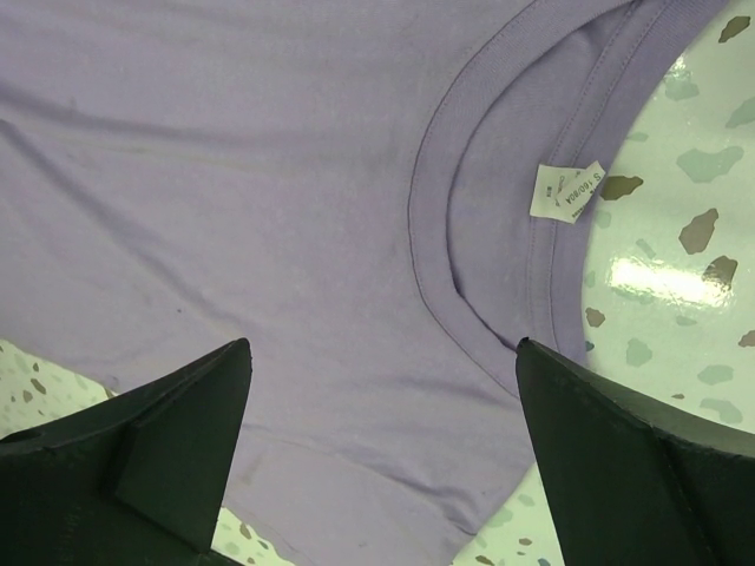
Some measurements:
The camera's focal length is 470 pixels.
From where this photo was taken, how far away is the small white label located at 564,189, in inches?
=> 8.4
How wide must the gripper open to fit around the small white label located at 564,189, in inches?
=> 1.0
